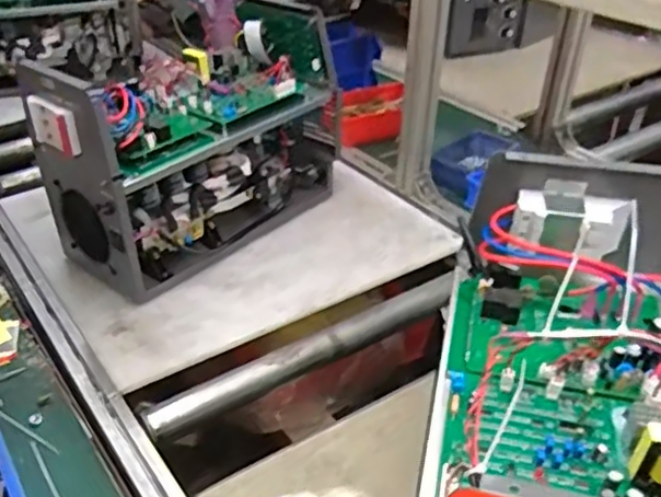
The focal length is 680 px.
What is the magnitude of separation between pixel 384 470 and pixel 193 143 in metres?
0.509

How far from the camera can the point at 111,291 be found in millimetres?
979

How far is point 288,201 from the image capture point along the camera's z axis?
117.2 cm

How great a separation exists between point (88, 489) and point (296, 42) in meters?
0.732

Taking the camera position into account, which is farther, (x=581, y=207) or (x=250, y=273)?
(x=250, y=273)

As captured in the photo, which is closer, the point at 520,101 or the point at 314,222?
the point at 314,222

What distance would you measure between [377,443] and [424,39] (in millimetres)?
646

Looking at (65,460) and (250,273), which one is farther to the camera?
(250,273)

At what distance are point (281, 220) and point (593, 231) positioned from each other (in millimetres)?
618

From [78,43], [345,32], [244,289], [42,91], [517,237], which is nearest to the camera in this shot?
[517,237]

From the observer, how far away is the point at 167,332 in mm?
902

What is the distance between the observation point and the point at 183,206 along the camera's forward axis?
986 mm

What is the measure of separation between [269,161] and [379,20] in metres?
1.066

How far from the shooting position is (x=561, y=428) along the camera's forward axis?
0.499m

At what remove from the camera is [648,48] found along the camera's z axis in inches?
71.35

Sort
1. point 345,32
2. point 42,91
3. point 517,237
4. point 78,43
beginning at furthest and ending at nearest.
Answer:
point 78,43 → point 345,32 → point 42,91 → point 517,237

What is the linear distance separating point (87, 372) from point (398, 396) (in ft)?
1.306

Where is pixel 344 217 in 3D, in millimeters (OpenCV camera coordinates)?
(19, -48, 1137)

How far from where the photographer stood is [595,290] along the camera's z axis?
0.610 meters

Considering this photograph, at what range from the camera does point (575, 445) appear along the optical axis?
483 millimetres

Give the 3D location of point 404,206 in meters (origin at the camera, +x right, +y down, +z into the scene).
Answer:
(0.121, -0.067, 1.178)

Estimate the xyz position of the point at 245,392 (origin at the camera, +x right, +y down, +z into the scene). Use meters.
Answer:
(-0.110, 0.186, 0.852)

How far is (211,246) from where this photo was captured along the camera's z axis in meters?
1.069
